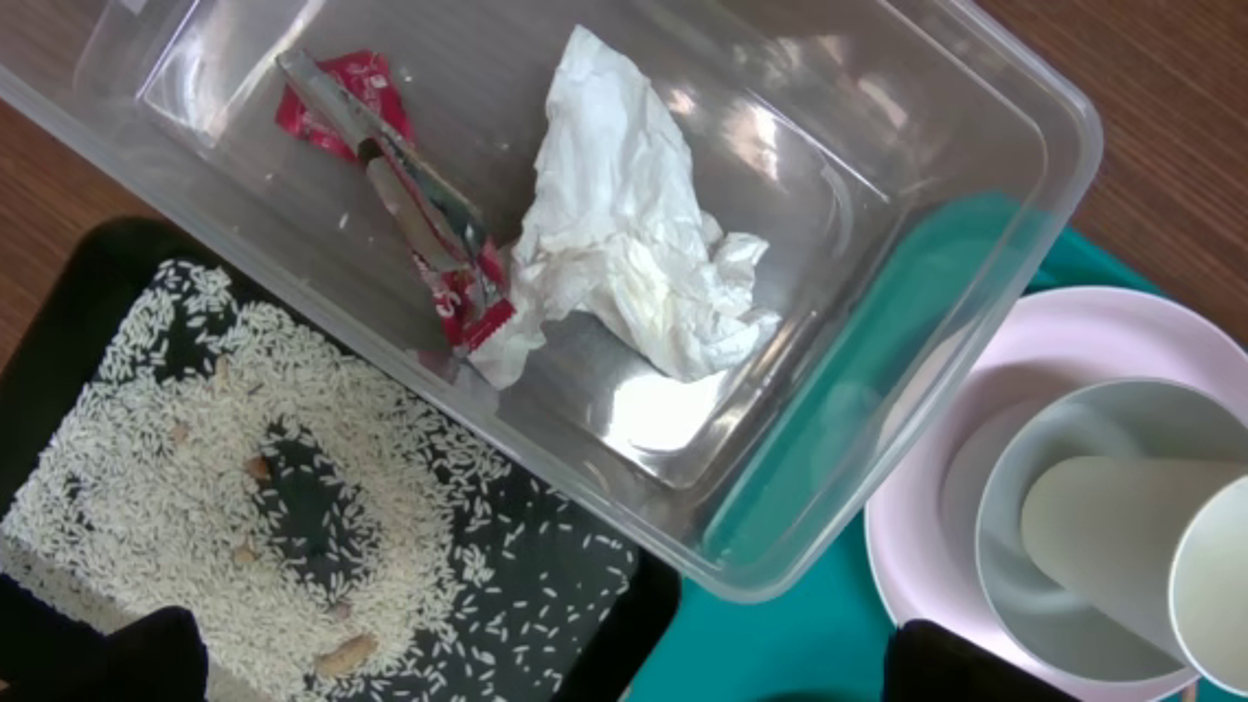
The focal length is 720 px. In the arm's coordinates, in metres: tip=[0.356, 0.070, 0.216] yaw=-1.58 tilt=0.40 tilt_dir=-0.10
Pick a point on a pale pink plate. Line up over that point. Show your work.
Pale pink plate: at (1084, 336)
Going straight down, the gripper lands at: (530, 485)
Gap right in the image ≈ 0.242 m
Gap up in the image ≈ 0.050 m
Image right, in the arm's axes = (cos(yaw), sin(yaw)) = (cos(-1.58), sin(-1.58)) = (-0.009, -1.000)
Image up, in the arm's axes = (-sin(yaw), cos(yaw)) = (1.000, -0.009)
Move = gap right × image right + gap up × image up = 0.242 × (-0.009, -1.000) + 0.050 × (1.000, -0.009) = (0.048, -0.242) m
Goal = tip + move = (0.356, 0.070) + (0.048, -0.242) = (0.404, -0.172) m
Distance to move = √(0.048² + (-0.242)²) = 0.247 m
Lined up already (within 0.02 m)? 0.247 ≥ 0.02, so no
